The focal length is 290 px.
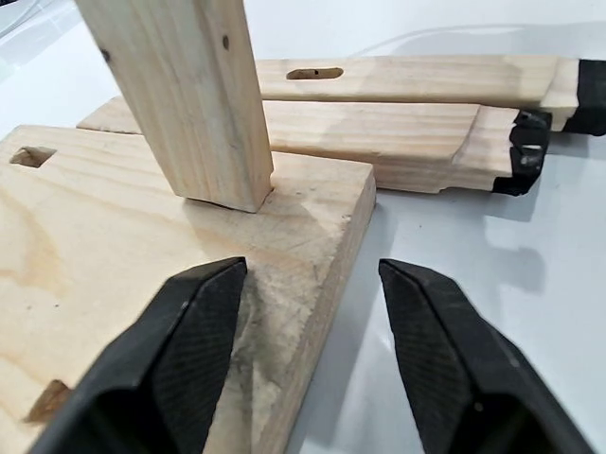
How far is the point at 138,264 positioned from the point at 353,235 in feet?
0.273

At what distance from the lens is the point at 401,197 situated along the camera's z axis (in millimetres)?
135

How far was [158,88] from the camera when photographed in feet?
0.287

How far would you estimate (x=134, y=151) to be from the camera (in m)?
0.153

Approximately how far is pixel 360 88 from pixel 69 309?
163 mm

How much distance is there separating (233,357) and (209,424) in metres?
0.020

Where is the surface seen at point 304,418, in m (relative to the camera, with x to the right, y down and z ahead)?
(-0.002, 0.057, 0.096)

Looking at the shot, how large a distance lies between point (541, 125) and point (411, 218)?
0.211 ft

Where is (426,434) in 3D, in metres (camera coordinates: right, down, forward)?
(0.027, 0.043, 0.066)

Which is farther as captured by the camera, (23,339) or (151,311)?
(23,339)

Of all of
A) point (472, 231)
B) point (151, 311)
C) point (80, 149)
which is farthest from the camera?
point (80, 149)

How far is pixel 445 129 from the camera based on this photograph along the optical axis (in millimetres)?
124

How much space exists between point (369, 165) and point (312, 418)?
0.096 m

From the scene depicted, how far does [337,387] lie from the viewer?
99 mm

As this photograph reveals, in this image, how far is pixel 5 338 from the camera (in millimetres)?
102

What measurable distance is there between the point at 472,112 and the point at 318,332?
11.6cm

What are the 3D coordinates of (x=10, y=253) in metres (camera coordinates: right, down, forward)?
(-0.131, 0.003, 0.125)

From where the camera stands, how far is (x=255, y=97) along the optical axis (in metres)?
0.096

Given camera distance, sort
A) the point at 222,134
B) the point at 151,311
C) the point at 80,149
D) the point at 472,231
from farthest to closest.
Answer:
the point at 80,149 → the point at 472,231 → the point at 222,134 → the point at 151,311

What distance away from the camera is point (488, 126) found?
124 mm

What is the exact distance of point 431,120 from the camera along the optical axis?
0.421 feet

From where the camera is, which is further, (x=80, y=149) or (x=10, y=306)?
(x=80, y=149)

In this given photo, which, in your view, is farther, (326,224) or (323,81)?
(323,81)
